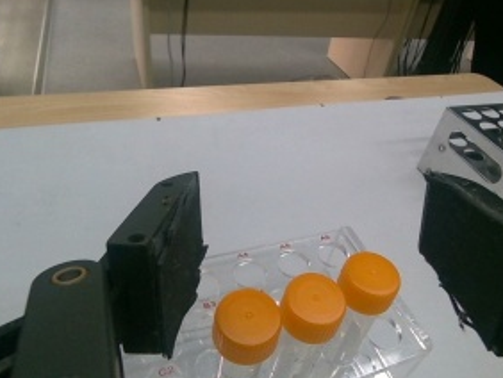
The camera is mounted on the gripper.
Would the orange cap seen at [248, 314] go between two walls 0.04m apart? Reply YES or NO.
YES
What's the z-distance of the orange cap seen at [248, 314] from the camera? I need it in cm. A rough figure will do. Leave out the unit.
12
